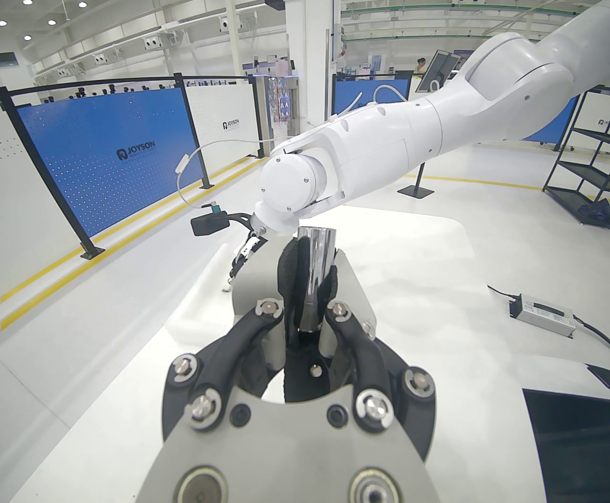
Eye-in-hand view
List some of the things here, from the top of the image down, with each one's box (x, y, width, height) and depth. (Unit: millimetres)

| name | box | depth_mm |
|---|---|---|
| blue partition panel | [333, 79, 76, 35] | 4438 |
| white partition panel | [186, 83, 73, 91] | 2888 |
| blue partition panel | [19, 89, 176, 147] | 1798 |

